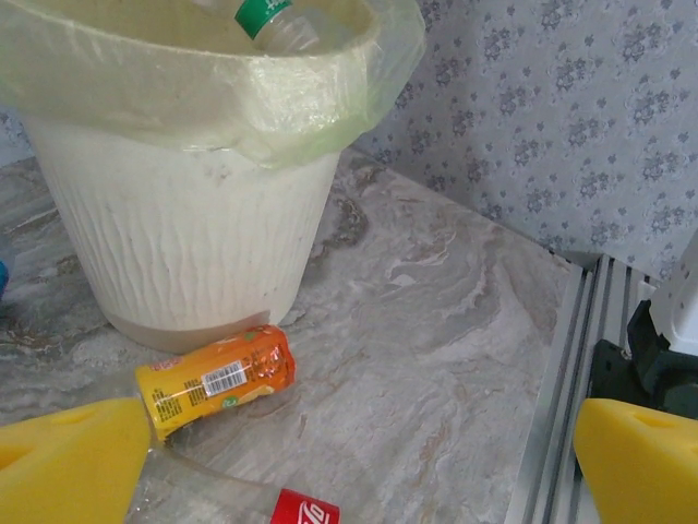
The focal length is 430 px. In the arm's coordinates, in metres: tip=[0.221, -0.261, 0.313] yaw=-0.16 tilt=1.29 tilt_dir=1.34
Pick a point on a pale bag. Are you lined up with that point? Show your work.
Pale bag: at (273, 99)
Going straight down, the gripper lands: below the image
Gap right in the image ≈ -0.044 m
Gap up in the image ≈ 0.176 m
Image right, in the arm's axes = (cos(yaw), sin(yaw)) = (cos(-0.16), sin(-0.16)) = (0.987, -0.159)
Image up, in the arm's axes = (-sin(yaw), cos(yaw)) = (0.159, 0.987)
Move = gap right × image right + gap up × image up = -0.044 × (0.987, -0.159) + 0.176 × (0.159, 0.987) = (-0.015, 0.181) m
Target = tip + move = (0.221, -0.261) + (-0.015, 0.181) = (0.206, -0.080) m
Distance to move = √((-0.015)² + 0.181²) = 0.182 m
Lined up (within 0.02 m)? 0.182 ≥ 0.02, so no
